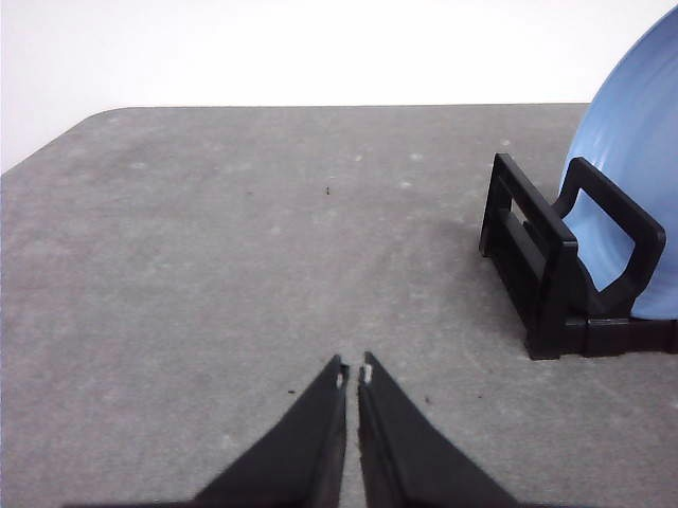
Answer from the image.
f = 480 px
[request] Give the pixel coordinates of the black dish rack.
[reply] 551,266
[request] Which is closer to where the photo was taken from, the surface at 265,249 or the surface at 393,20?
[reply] The surface at 265,249
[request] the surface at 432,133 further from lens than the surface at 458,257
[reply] Yes
